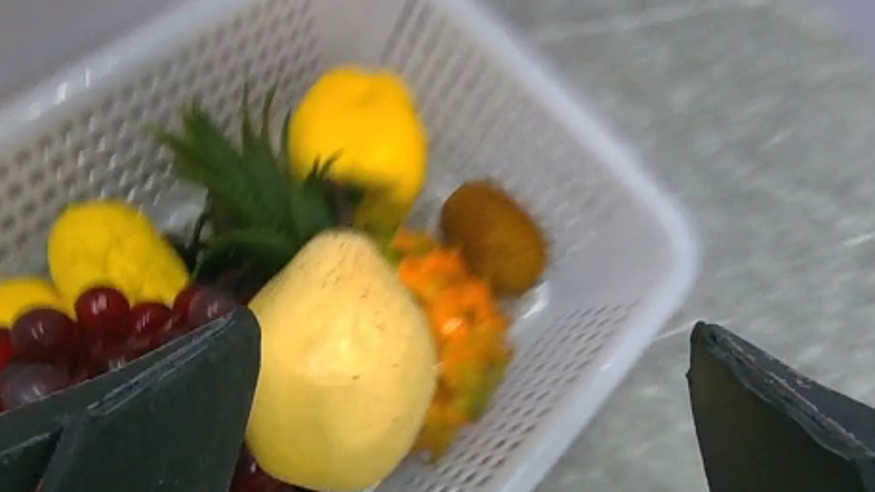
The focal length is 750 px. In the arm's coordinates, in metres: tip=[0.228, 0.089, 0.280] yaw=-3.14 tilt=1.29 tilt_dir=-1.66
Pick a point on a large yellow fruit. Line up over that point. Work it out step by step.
Large yellow fruit: at (345, 369)
Where the gripper would land: (378, 425)
Offset right in the image ≈ -0.014 m
Offset up in the image ≈ 0.016 m
Image right, in the arm's axes = (cos(yaw), sin(yaw)) = (cos(-3.14), sin(-3.14)) = (-1.000, -0.002)
Image up, in the arm's axes = (-sin(yaw), cos(yaw)) = (0.002, -1.000)
Move = offset right × image right + offset up × image up = -0.014 × (-1.000, -0.002) + 0.016 × (0.002, -1.000) = (0.014, -0.016) m
New position = tip + move = (0.228, 0.089) + (0.014, -0.016) = (0.242, 0.073) m
Length of the move = √(0.014² + (-0.016)²) = 0.021 m
Lined up before the move (within 0.02 m)? 0.021 ≥ 0.02, so no
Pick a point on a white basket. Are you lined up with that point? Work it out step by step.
White basket: at (656, 243)
Where the gripper would land: (378, 425)
Offset right in the image ≈ 0.144 m
Offset up in the image ≈ 0.110 m
Image right, in the arm's axes = (cos(yaw), sin(yaw)) = (cos(-3.14), sin(-3.14)) = (-1.000, -0.002)
Image up, in the arm's axes = (-sin(yaw), cos(yaw)) = (0.002, -1.000)
Move = offset right × image right + offset up × image up = 0.144 × (-1.000, -0.002) + 0.110 × (0.002, -1.000) = (-0.144, -0.110) m
New position = tip + move = (0.228, 0.089) + (-0.144, -0.110) = (0.084, -0.021) m
Length of the move = √((-0.144)² + (-0.110)²) = 0.181 m
Lined up (within 0.02 m)? 0.181 ≥ 0.02, so no
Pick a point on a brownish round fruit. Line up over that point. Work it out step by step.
Brownish round fruit: at (498, 233)
Where the gripper would land: (378, 425)
Offset right in the image ≈ 0.070 m
Offset up in the image ≈ 0.120 m
Image right, in the arm's axes = (cos(yaw), sin(yaw)) = (cos(-3.14), sin(-3.14)) = (-1.000, -0.002)
Image up, in the arm's axes = (-sin(yaw), cos(yaw)) = (0.002, -1.000)
Move = offset right × image right + offset up × image up = 0.070 × (-1.000, -0.002) + 0.120 × (0.002, -1.000) = (-0.070, -0.120) m
New position = tip + move = (0.228, 0.089) + (-0.070, -0.120) = (0.158, -0.031) m
Length of the move = √((-0.070)² + (-0.120)²) = 0.139 m
Lined up before the move (within 0.02 m)? 0.139 ≥ 0.02, so no
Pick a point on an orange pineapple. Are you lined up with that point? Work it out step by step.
Orange pineapple: at (448, 311)
Where the gripper would land: (378, 425)
Offset right in the image ≈ 0.035 m
Offset up in the image ≈ 0.061 m
Image right, in the arm's axes = (cos(yaw), sin(yaw)) = (cos(-3.14), sin(-3.14)) = (-1.000, -0.002)
Image up, in the arm's axes = (-sin(yaw), cos(yaw)) = (0.002, -1.000)
Move = offset right × image right + offset up × image up = 0.035 × (-1.000, -0.002) + 0.061 × (0.002, -1.000) = (-0.035, -0.061) m
New position = tip + move = (0.228, 0.089) + (-0.035, -0.061) = (0.193, 0.028) m
Length of the move = √((-0.035)² + (-0.061)²) = 0.070 m
Lined up (within 0.02 m)? 0.070 ≥ 0.02, so no
